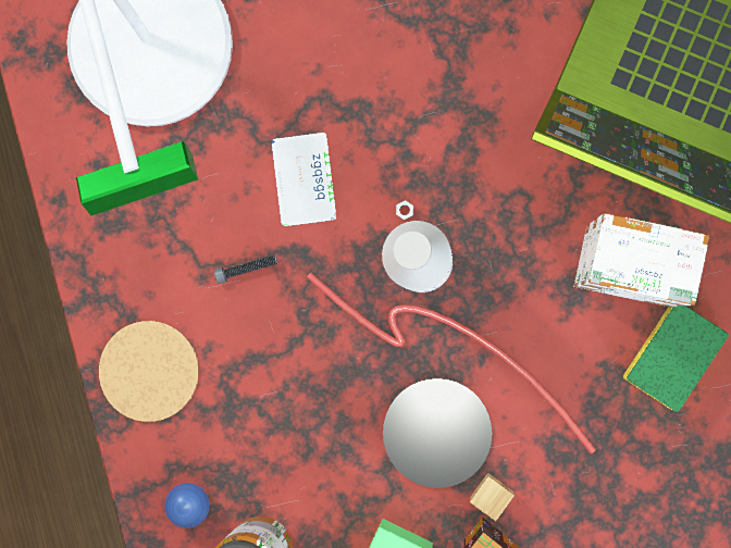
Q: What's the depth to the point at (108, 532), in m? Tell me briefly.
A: I'd estimate 1.96 m.
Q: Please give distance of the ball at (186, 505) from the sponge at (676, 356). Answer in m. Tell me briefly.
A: Straight line: 0.48 m.
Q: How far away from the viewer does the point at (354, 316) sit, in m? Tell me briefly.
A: Depth: 1.31 m.
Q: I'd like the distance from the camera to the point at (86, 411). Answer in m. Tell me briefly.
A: I'd estimate 2.01 m.
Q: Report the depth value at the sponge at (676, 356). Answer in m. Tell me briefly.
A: 1.26 m from the camera.
